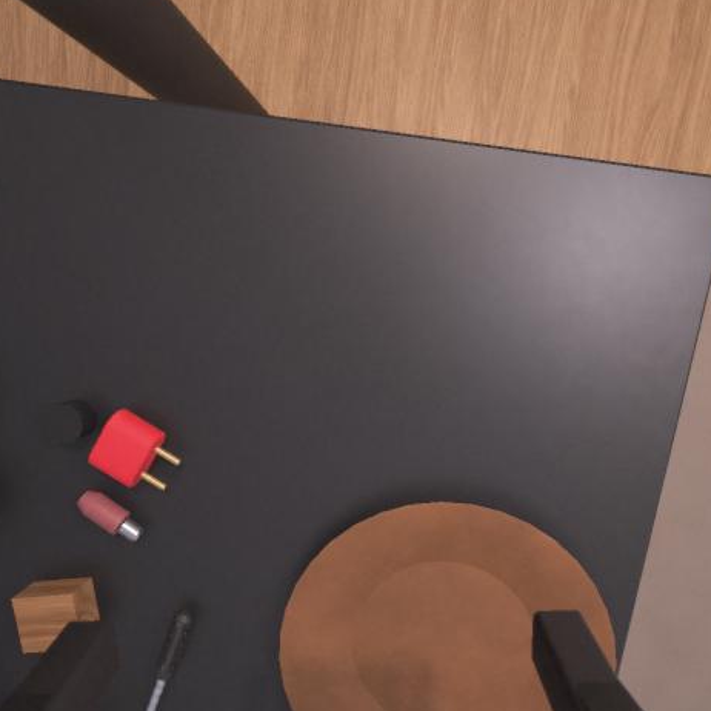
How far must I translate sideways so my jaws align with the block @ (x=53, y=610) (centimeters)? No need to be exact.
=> left by 19
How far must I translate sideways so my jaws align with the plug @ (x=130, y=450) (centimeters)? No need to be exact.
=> left by 13
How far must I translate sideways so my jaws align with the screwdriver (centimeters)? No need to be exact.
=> left by 13
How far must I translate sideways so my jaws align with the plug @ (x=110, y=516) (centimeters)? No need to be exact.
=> left by 15
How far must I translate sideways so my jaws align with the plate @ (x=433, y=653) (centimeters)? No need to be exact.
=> right by 5
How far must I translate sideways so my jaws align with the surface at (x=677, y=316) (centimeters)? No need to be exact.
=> right by 19
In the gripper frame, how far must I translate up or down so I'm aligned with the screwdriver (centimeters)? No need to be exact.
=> down by 20
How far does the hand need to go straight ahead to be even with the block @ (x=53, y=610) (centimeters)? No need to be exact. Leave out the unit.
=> 24
